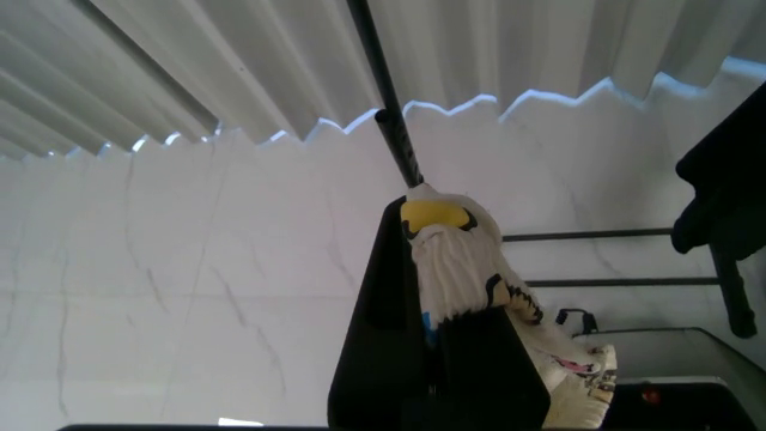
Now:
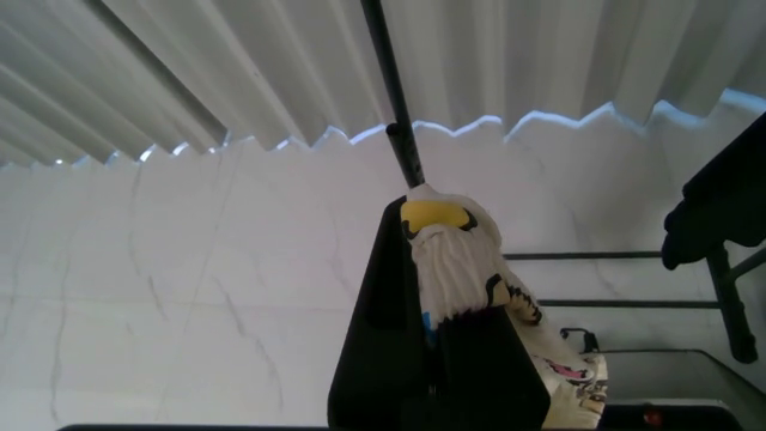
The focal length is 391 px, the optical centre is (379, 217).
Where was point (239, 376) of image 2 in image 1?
[242, 365]
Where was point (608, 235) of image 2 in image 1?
[607, 213]
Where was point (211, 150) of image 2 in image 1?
[203, 139]
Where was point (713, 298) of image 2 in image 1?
[713, 274]
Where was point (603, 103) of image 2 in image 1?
[601, 79]
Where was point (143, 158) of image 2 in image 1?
[135, 148]
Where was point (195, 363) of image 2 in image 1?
[198, 353]
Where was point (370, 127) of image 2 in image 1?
[362, 113]
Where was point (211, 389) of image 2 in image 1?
[214, 378]
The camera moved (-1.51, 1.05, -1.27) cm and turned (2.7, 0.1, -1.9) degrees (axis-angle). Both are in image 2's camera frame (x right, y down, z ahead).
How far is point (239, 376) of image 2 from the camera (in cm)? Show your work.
Same point in image 1: (242, 365)
Lens distortion: small
With the camera's turn undone = (242, 365) rotated by (-2.7, -0.1, 1.9) degrees = (233, 382)
Shift in x = 233 - 239 = -6 px, too small to triangulate
Estimated depth ~ 123.3 cm
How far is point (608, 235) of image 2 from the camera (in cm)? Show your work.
Same point in image 1: (607, 213)
Lens distortion: small
With the camera's turn undone = (607, 213) rotated by (-2.7, -0.1, 1.9) degrees = (606, 239)
Shift in y = 239 - 235 = 4 px, too small to triangulate
Estimated depth ~ 113.5 cm
